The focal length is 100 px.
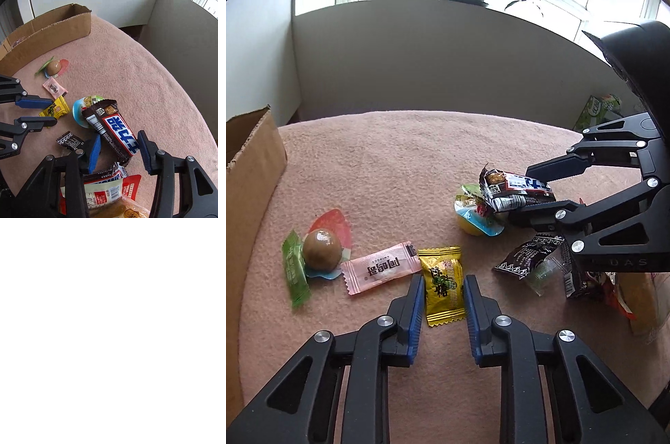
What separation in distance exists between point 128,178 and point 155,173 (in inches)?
1.71

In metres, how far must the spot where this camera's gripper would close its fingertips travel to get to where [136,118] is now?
0.032

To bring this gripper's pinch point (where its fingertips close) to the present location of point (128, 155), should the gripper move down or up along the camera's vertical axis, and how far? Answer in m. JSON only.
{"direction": "down", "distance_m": 0.018}

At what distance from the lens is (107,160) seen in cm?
11.9

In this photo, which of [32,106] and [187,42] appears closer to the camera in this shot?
[32,106]

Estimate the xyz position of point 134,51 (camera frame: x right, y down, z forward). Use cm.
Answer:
(4.9, -11.7, 18.0)

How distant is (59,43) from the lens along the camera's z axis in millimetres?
172

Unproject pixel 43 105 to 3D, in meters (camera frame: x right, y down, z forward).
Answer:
(-0.094, -0.004, 0.127)

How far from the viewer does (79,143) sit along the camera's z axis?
0.114m

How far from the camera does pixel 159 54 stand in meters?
0.558

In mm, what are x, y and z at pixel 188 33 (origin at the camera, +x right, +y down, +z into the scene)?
(392, -386, 295)

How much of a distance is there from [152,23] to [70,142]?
724 millimetres

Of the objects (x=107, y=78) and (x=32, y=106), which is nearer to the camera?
(x=32, y=106)

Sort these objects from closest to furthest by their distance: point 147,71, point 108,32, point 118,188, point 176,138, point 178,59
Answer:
point 118,188
point 176,138
point 147,71
point 108,32
point 178,59

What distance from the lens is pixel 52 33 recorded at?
138mm

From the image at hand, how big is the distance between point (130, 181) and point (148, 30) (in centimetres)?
75.5

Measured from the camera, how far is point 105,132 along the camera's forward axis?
0.348 feet

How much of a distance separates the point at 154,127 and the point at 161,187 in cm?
10.3

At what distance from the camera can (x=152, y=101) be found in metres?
0.148

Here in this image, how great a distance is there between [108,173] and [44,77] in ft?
0.586

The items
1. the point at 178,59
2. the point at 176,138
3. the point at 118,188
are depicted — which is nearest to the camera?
the point at 118,188

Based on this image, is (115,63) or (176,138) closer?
(176,138)

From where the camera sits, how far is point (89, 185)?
3.18 inches

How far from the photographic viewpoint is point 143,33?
55.0cm

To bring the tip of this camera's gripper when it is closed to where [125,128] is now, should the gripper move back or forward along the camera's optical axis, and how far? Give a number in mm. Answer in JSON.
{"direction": "back", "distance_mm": 22}

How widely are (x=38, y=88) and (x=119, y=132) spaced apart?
15.0cm

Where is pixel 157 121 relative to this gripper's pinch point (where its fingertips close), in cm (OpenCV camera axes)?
(5.6, -1.4, 0.8)
